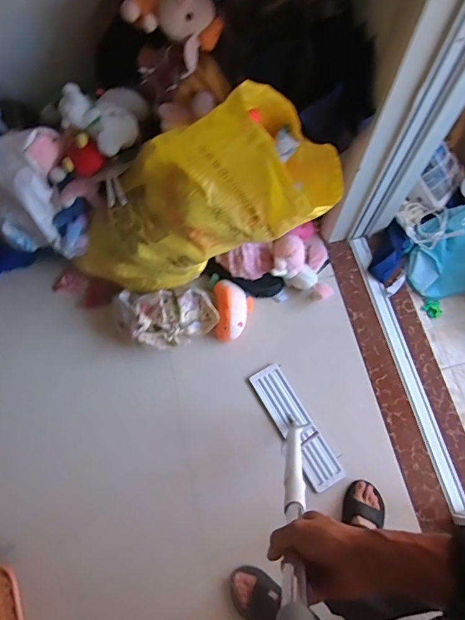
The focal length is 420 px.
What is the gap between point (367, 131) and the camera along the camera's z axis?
1146 millimetres

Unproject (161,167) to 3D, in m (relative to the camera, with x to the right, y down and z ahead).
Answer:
(-0.176, -0.353, 1.052)

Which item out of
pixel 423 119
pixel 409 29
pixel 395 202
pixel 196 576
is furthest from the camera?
pixel 395 202

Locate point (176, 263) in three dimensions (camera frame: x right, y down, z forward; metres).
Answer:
(-0.167, -0.139, 1.265)

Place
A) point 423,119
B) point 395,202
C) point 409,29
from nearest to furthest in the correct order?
1. point 409,29
2. point 423,119
3. point 395,202

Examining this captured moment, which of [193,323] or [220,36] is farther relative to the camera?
[193,323]

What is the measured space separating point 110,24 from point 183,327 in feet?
3.085

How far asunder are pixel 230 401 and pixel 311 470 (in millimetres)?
341

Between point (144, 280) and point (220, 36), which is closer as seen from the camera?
point (220, 36)

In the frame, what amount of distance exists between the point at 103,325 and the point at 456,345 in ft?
4.245

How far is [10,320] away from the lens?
5.295 feet

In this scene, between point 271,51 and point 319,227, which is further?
point 319,227

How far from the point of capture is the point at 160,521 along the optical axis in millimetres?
1400

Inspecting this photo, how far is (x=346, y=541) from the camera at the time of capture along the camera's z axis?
1.431 ft

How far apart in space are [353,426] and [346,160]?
0.851m

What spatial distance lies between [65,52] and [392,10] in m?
0.994

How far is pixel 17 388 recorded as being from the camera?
5.283ft

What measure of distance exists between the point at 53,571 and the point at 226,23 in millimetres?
1691

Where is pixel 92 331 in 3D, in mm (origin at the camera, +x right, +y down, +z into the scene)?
(-528, 80, 1598)

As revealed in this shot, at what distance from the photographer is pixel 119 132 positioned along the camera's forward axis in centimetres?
115.2

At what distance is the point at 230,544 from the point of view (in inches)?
52.90

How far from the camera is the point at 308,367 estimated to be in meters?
1.501

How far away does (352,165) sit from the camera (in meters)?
1.262
